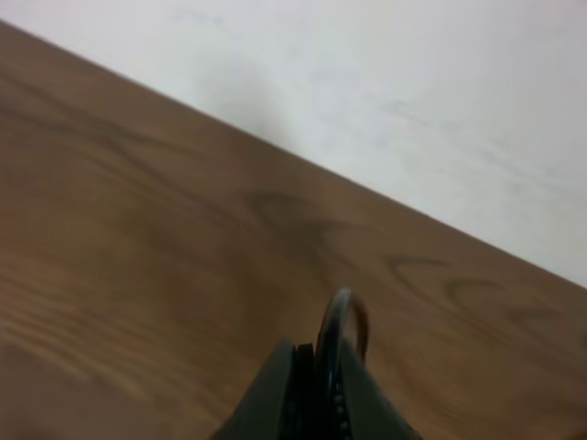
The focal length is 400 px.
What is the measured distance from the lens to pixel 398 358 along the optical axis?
0.46 metres

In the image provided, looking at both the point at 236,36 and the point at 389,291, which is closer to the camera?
the point at 236,36

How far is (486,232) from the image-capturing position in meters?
0.58

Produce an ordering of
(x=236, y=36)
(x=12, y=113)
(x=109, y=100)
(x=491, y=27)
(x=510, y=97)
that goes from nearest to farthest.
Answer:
(x=491, y=27) < (x=510, y=97) < (x=236, y=36) < (x=12, y=113) < (x=109, y=100)

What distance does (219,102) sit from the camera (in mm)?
538

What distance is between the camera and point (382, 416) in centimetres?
6.0

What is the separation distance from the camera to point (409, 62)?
16.26 inches

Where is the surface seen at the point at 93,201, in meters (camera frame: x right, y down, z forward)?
(-0.223, -0.021, 0.455)

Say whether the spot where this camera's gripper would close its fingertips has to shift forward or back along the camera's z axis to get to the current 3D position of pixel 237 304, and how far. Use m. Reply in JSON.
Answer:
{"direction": "forward", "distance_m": 0.347}

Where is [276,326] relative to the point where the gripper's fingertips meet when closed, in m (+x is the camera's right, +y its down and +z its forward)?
(-0.022, 0.085, 0.346)

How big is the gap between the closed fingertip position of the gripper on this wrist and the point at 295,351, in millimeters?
12

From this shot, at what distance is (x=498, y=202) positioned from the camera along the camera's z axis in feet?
1.73

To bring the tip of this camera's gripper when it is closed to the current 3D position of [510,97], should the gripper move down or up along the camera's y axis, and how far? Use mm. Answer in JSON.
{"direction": "up", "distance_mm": 164}

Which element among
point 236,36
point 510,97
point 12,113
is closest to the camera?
point 510,97

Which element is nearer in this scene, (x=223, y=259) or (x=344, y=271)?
(x=223, y=259)

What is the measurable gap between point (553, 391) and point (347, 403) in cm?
58.0

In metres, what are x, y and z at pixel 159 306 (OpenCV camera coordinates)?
(-0.138, 0.089, 0.418)

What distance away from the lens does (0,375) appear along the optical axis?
354 millimetres

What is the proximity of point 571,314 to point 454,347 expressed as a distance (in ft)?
0.77

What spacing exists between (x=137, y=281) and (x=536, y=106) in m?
0.46

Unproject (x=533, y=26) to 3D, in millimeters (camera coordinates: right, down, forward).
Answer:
(219, -177, 348)

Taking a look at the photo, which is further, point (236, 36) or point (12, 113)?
point (12, 113)

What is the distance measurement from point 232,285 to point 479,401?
32.7 cm

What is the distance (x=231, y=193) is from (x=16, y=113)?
267mm

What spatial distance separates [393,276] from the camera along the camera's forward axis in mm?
517

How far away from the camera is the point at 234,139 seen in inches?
21.84

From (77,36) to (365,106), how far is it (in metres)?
0.38
